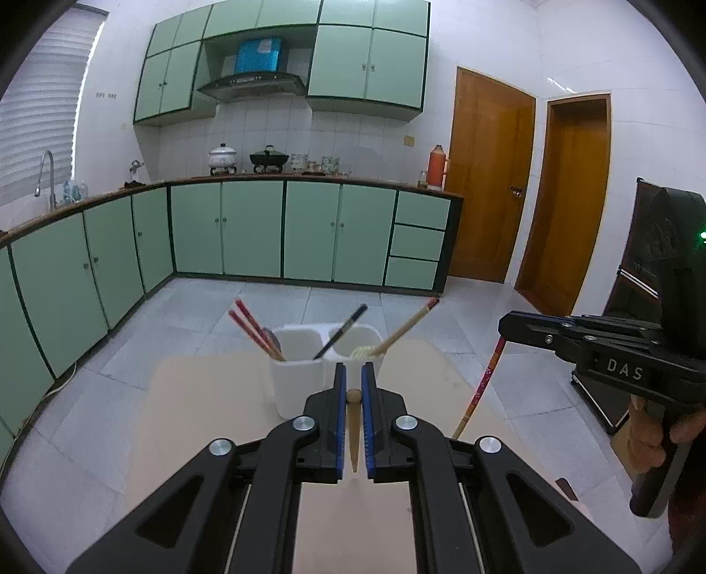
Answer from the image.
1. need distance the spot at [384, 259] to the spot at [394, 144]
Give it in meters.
Approximately 1.02 m.
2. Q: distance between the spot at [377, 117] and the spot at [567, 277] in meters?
Approximately 2.10 m.
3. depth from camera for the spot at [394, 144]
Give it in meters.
Approximately 1.96 m.
